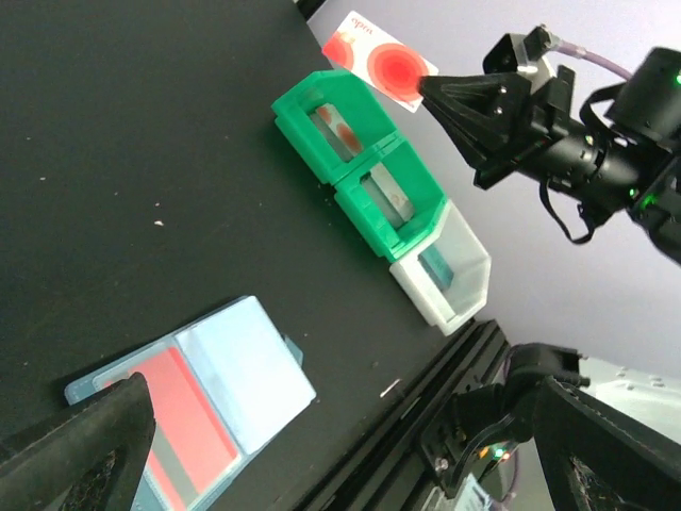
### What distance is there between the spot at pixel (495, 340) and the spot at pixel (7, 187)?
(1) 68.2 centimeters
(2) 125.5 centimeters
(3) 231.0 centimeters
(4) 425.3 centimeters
1

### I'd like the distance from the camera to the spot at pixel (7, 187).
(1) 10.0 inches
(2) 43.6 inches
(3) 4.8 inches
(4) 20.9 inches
1

